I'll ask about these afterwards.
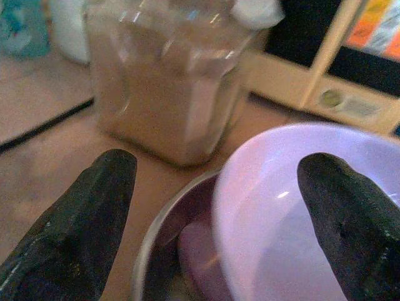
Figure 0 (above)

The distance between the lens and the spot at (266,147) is 156 mm.
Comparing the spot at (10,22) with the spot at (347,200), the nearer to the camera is the spot at (347,200).
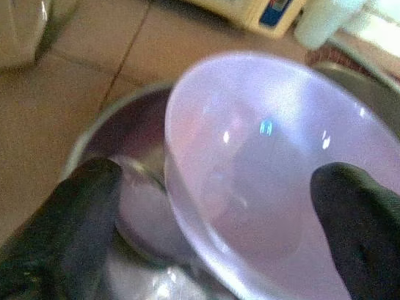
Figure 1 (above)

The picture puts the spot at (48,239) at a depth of 59 mm.
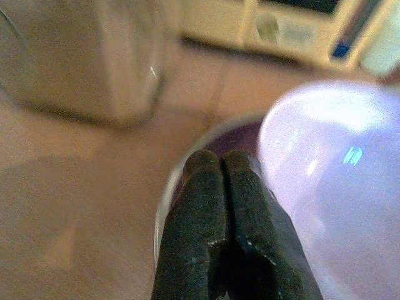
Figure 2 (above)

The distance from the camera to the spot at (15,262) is 131 mm.
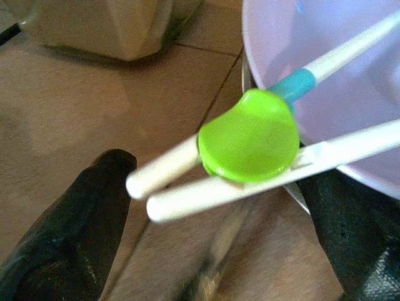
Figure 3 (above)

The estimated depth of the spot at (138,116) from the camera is 160 mm.
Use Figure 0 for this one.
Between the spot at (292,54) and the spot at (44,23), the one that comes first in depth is the spot at (292,54).
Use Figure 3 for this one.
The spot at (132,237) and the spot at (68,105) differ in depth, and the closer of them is the spot at (132,237).
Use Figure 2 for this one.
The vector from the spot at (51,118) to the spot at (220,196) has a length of 185 mm.
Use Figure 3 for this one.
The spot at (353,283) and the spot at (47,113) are 188 mm apart.
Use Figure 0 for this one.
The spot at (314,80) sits 257 mm from the camera.
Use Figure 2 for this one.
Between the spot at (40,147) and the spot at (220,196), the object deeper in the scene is the spot at (40,147).
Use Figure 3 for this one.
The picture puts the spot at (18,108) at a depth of 174 mm.
